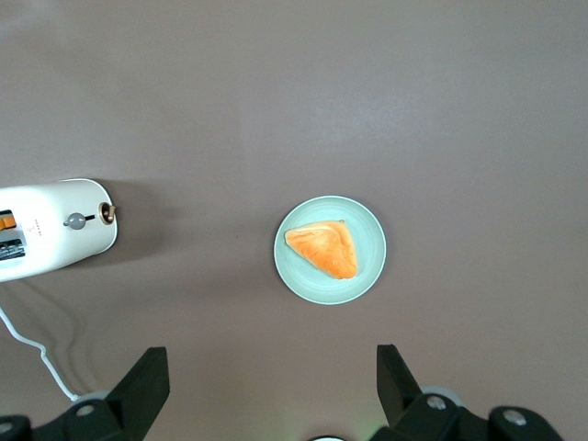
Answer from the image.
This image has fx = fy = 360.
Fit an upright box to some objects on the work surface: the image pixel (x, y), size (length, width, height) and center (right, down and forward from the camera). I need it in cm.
- light green plate: [300, 277], [19.8, 19.7, 1.8], [6.6, 5.6, 64.6] cm

